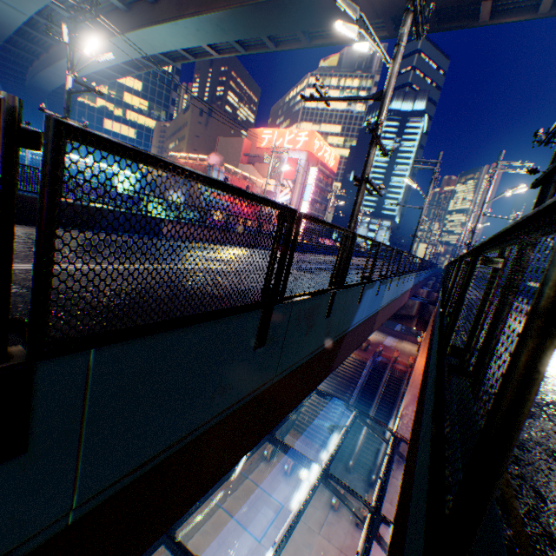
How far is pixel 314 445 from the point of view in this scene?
26.2m

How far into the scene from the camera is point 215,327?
277 cm

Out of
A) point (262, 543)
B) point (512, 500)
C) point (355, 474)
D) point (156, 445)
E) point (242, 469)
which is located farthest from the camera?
point (355, 474)

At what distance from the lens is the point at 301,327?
15.6ft

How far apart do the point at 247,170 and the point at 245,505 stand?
5594 centimetres

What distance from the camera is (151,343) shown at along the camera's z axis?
216 cm

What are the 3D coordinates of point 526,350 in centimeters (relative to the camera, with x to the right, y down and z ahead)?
(60, 18, 68)

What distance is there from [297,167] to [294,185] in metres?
3.62

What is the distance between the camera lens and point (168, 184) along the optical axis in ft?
147

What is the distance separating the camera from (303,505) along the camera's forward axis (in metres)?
12.6

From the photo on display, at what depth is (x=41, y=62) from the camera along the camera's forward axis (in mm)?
29203

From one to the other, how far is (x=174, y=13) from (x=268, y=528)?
32.2 meters

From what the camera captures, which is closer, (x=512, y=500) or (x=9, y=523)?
(x=9, y=523)

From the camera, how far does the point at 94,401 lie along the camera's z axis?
1.89 meters

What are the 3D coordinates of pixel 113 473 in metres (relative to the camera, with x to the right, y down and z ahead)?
(-1.30, 1.55, 2.20)

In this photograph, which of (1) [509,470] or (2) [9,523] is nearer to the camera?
(2) [9,523]

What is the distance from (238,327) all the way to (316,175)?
6233 centimetres

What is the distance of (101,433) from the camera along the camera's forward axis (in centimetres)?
200

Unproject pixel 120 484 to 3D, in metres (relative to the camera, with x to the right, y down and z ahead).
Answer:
(-1.32, 1.73, 2.33)

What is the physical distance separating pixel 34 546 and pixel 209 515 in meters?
21.4

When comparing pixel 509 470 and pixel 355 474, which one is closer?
pixel 509 470

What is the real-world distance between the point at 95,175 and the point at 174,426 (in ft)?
7.56

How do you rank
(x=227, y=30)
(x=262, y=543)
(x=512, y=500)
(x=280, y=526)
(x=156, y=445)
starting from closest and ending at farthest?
(x=156, y=445), (x=512, y=500), (x=227, y=30), (x=262, y=543), (x=280, y=526)
